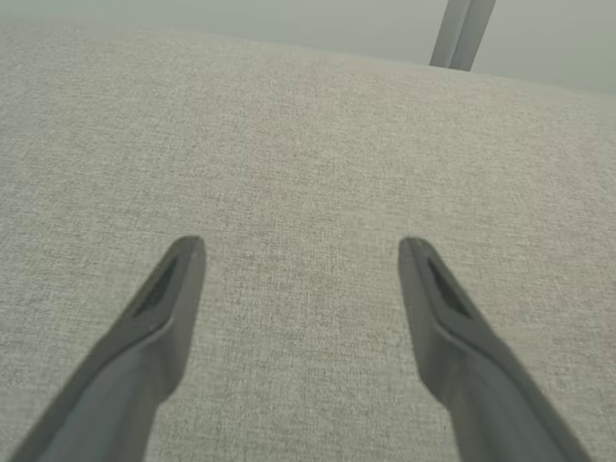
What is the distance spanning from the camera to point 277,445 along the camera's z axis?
0.523ft

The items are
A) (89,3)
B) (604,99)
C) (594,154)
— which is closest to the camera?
(594,154)

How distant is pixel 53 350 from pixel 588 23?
80.2cm

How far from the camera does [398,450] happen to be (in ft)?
0.541

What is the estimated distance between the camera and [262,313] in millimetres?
192

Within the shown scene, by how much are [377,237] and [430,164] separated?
0.079m

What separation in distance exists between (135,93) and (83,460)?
0.281 m

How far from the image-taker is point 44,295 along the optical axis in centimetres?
18.4

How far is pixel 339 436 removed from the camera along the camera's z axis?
0.165m

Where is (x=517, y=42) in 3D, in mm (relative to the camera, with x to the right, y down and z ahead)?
(310, -279, 721)

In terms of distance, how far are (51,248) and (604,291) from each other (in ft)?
0.818

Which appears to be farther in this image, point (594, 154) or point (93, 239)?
point (594, 154)

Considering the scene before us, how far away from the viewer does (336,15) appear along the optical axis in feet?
2.267

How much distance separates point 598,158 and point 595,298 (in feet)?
0.452

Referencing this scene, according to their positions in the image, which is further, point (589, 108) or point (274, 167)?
point (589, 108)

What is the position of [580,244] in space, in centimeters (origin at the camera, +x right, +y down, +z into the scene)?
(13.9, 0.7, 25.2)

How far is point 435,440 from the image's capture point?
0.168m

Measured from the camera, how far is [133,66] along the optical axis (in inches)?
13.07

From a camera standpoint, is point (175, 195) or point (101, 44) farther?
point (101, 44)

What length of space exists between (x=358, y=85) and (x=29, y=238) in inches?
9.79

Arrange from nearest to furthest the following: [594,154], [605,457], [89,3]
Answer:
[605,457] → [594,154] → [89,3]

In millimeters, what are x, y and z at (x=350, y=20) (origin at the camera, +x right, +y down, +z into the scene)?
(62, -303, 696)

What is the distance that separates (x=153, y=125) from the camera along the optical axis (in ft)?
0.911
